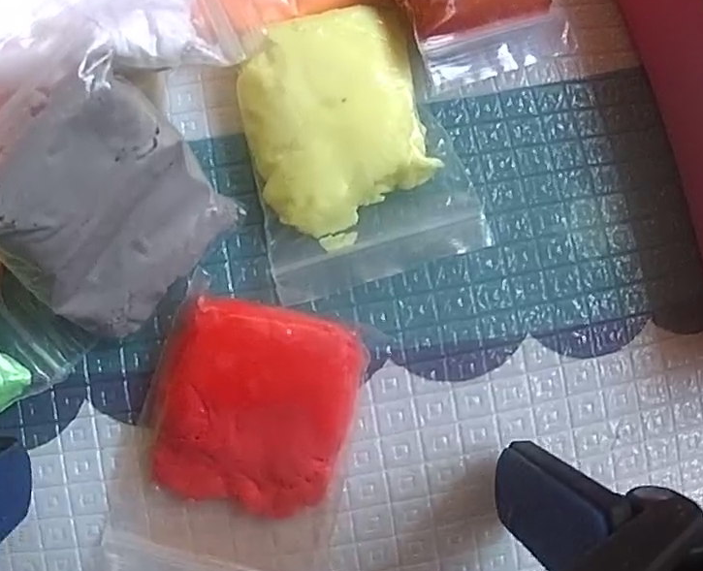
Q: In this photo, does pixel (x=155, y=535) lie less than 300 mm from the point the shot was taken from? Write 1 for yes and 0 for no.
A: 1
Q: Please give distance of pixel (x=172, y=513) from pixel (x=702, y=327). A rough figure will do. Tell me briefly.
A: Straight-line distance, pixel (x=172, y=513) to pixel (x=702, y=327): 133 mm.
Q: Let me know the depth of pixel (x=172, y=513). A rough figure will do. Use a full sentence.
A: The picture puts pixel (x=172, y=513) at a depth of 149 mm.
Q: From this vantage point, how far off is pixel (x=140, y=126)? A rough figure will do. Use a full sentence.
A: Looking through the camera, pixel (x=140, y=126) is about 131 mm away.
